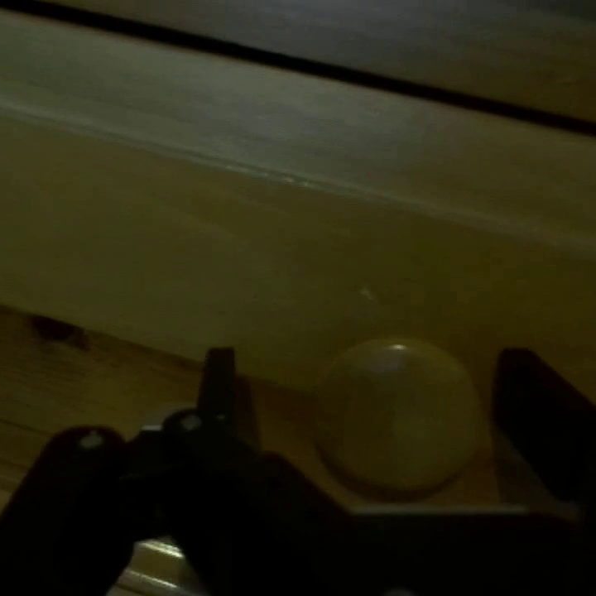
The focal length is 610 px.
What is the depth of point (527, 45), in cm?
13.8
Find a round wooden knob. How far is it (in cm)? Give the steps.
Position in the image: (400, 421)
Endpoints: (313, 425), (481, 408)
Span in the image = sqrt((481 - 313)^2 + (425 - 408)^2) = 169 px
Real span: about 4.7 cm
Depth = focal length * real span / span in the image = 610 * 4.7 / 169 = 17.0 cm
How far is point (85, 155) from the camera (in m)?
0.16
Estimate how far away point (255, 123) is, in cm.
15.2
